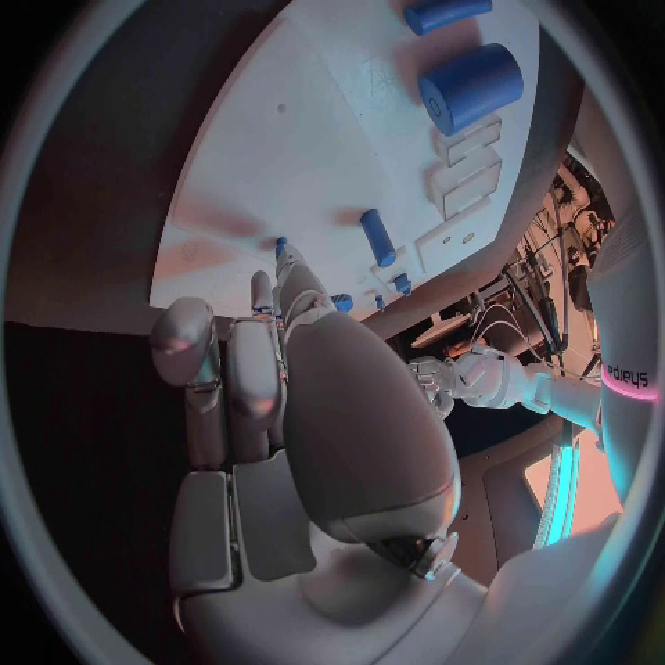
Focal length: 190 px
The camera sees pixel (308, 234) at a depth of 0.155 m.
A straight line from pixel (445, 232) to pixel (308, 234) would be 0.174 m long.
As the crow flies, pixel (466, 493) to pixel (435, 184) is 2.792 m.
Seen from the camera, of pixel (320, 153) and pixel (435, 184) the further one is pixel (435, 184).
